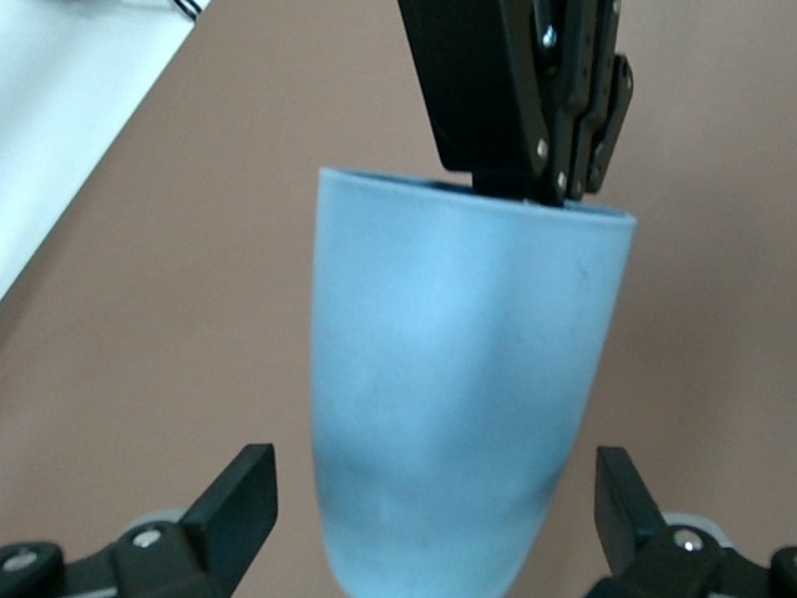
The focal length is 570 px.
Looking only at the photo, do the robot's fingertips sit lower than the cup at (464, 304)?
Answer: yes
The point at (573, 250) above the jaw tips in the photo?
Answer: yes
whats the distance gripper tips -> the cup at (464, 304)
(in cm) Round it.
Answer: 7 cm
